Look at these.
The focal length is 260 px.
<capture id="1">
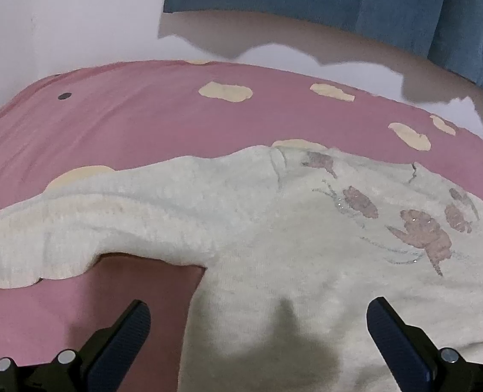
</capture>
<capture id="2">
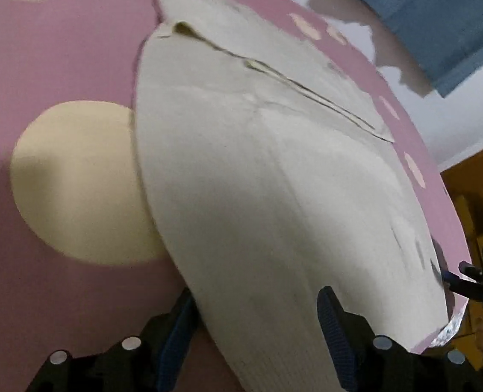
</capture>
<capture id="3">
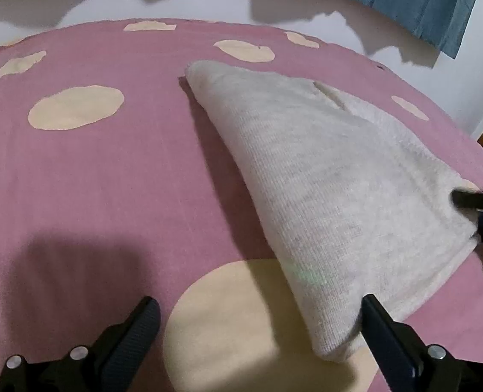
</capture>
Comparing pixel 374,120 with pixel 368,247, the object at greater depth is pixel 374,120.
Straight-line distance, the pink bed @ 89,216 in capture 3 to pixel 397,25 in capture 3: 114cm.
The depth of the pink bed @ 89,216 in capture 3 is 13cm.
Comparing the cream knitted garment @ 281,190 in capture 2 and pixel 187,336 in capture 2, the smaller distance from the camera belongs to pixel 187,336 in capture 2.
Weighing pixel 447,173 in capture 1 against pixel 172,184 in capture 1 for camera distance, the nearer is pixel 172,184 in capture 1.
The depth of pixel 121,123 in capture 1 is 37cm.
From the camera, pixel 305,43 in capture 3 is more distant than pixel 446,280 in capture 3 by 43cm.
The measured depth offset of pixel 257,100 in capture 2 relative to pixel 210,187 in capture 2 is 7cm.
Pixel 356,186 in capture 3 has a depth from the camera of 14cm.
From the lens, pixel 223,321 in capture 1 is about 16cm away.
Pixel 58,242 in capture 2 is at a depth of 10cm.
